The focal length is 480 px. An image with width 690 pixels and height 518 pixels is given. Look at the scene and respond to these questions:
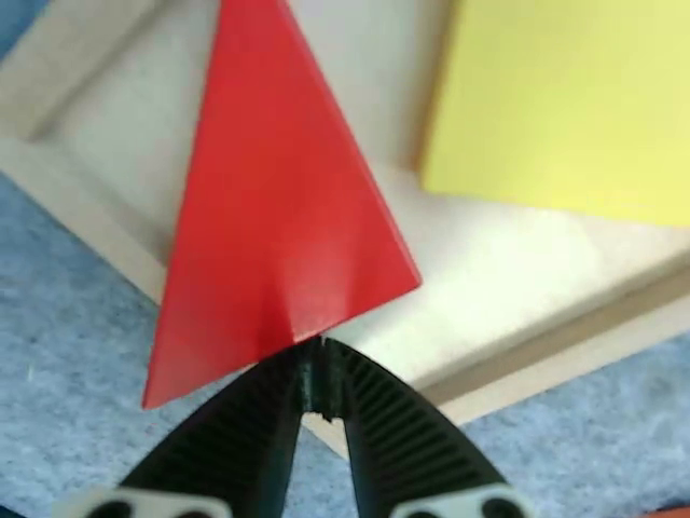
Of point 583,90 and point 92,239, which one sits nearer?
point 583,90

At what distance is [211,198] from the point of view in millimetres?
96

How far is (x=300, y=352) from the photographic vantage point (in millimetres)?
113

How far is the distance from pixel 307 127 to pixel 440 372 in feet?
0.232

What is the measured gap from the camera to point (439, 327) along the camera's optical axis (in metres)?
0.116

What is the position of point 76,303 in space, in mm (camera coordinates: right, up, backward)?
(-69, -11, -119)

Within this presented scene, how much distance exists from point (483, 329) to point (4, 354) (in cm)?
12.5

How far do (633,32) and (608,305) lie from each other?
59 mm

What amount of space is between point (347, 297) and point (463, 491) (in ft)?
0.150

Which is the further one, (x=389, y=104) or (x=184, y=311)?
(x=184, y=311)

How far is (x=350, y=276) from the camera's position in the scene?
106 mm

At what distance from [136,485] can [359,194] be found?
6.3cm

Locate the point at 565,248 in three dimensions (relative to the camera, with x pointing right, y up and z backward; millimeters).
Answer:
(43, 2, -102)

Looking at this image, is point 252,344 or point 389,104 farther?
point 252,344

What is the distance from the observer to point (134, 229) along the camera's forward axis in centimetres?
9.9

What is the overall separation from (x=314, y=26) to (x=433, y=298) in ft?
0.201

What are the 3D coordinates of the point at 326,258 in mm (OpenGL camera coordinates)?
(-7, 0, -103)

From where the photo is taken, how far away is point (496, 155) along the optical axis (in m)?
0.084

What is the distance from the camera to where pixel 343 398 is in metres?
0.105

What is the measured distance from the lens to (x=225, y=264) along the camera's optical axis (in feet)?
0.343

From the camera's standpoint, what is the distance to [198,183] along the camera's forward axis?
94mm
